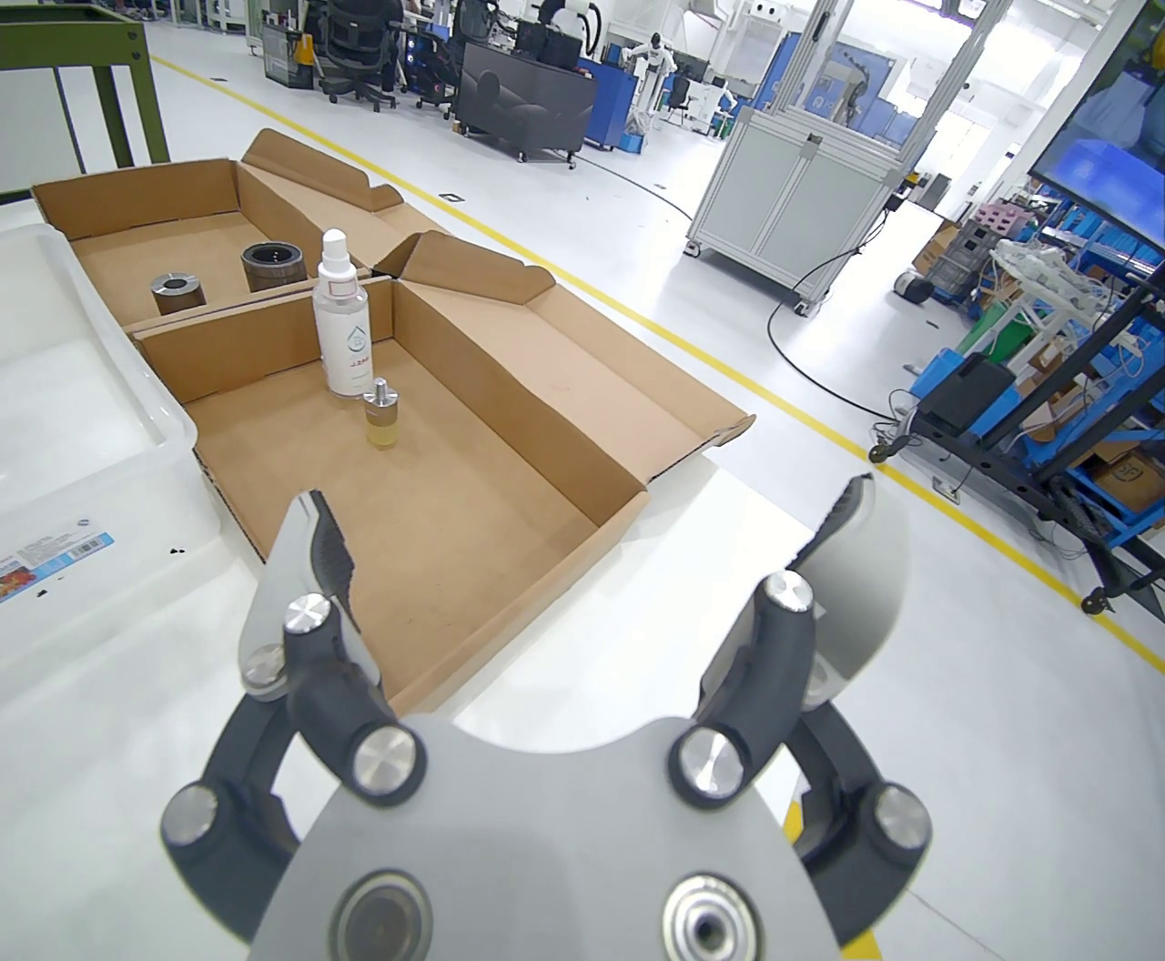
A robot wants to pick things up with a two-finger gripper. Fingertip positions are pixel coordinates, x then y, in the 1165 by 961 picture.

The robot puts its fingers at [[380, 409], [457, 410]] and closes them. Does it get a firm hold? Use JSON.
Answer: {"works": false, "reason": "finger_hits_object"}

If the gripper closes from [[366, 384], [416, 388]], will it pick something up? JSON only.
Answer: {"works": false, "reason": "misses"}

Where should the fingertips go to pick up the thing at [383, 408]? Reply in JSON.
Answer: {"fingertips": [[351, 417], [411, 415]]}

